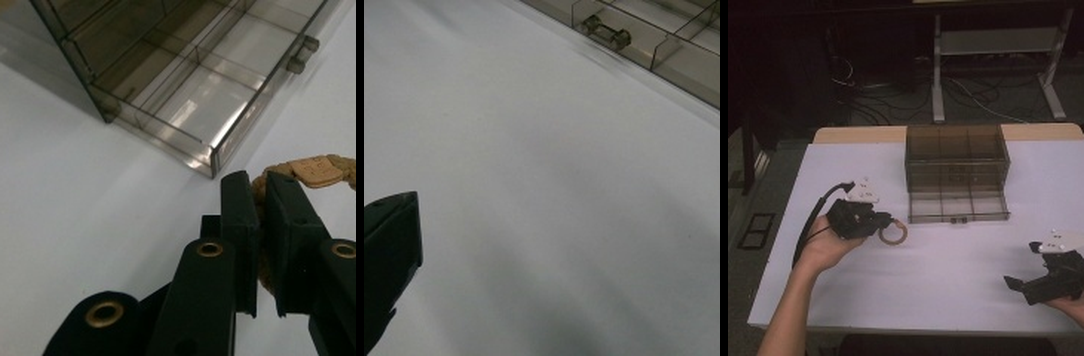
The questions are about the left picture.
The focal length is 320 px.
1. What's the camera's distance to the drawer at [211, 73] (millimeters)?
It's about 256 millimeters away.
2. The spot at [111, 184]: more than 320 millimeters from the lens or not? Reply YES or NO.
NO
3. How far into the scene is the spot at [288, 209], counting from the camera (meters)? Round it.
The depth is 0.08 meters.
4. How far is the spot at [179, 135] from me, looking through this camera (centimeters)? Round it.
Approximately 20 centimeters.
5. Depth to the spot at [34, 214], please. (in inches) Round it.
Estimated at 9 inches.
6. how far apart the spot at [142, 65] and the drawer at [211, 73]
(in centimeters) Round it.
Close to 5 centimeters.
